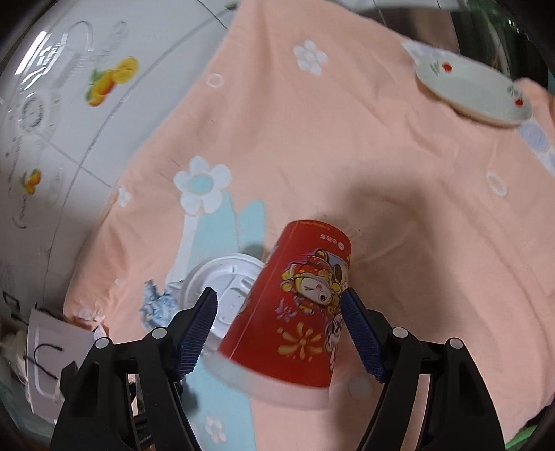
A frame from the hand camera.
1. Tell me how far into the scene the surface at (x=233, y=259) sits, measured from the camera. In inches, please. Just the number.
7.5
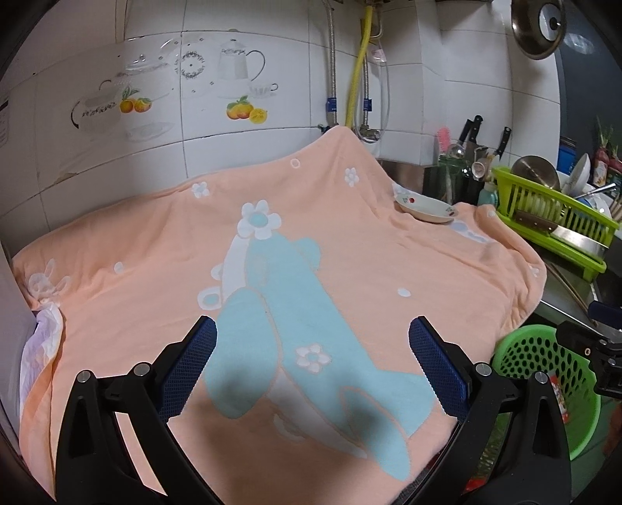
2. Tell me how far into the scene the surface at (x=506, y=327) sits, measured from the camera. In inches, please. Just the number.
12.1
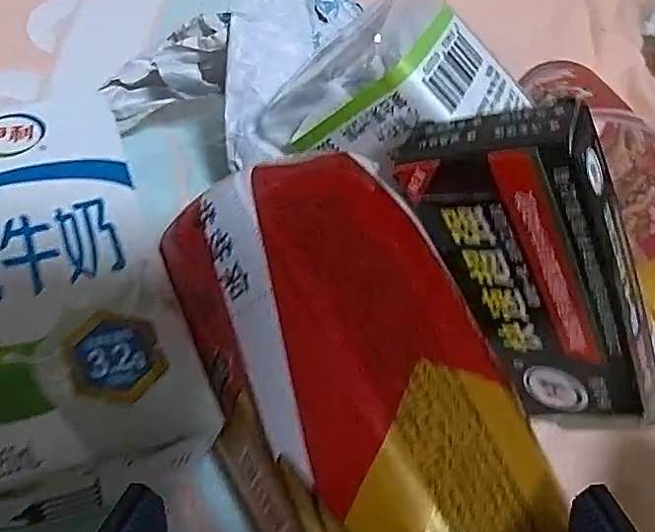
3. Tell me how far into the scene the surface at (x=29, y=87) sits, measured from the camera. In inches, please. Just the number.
8.6
